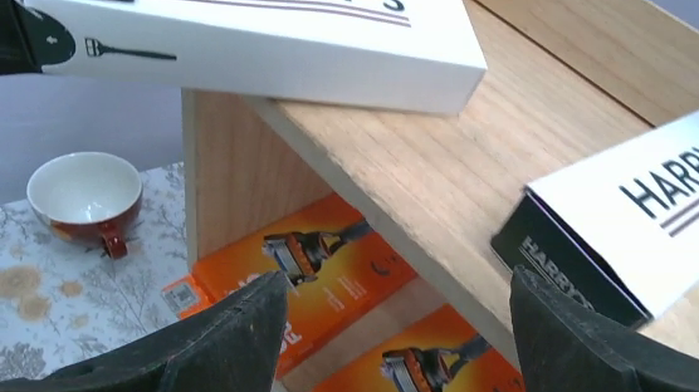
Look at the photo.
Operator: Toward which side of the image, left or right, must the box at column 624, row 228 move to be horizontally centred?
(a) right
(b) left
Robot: (b)
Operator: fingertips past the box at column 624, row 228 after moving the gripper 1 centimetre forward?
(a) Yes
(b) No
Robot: (b)
